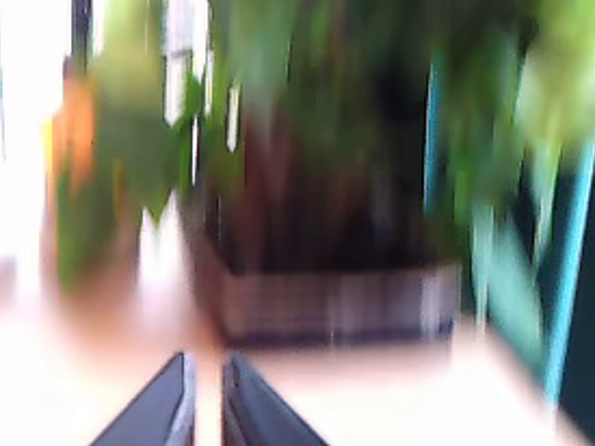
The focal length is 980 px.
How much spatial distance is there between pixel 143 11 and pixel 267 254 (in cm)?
16.1

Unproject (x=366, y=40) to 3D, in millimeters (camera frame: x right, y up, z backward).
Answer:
(32, 86, -461)

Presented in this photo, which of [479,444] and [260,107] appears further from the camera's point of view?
[260,107]

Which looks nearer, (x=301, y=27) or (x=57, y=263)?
(x=301, y=27)

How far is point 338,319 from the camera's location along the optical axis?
1.609 ft

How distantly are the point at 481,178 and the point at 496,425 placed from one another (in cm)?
11.9

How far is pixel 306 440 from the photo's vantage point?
4.15 inches

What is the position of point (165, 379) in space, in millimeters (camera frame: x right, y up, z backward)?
(-16, -19, -120)

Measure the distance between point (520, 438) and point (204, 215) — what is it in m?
0.198

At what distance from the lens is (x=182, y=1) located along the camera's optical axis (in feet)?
1.502

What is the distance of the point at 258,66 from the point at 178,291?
0.180 m

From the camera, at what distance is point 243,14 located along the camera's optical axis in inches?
16.68

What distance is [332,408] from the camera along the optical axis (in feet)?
1.492

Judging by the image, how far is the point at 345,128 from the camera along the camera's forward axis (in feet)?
1.584

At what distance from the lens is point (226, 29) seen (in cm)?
43.2

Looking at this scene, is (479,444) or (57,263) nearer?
(479,444)

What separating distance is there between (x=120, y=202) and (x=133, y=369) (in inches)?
4.63

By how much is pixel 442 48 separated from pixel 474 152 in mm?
59

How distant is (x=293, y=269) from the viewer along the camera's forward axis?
558mm

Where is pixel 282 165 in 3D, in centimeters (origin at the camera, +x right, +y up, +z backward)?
(-0.8, 3.1, -53.8)

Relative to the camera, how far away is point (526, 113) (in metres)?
0.449
